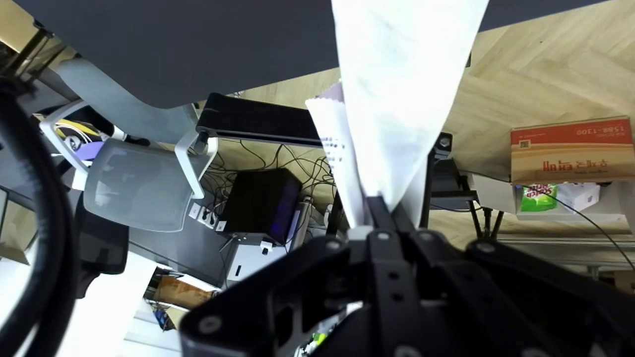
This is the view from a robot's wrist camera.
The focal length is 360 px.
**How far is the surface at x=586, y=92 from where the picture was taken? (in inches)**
56.6 in.

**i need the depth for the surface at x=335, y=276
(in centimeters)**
11.9 cm.

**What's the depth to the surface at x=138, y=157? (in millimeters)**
1660 mm.

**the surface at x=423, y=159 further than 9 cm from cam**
Yep.

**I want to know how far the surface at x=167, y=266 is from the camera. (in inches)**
104.6 in.

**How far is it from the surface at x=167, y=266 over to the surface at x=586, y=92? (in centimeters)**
265.7 cm.

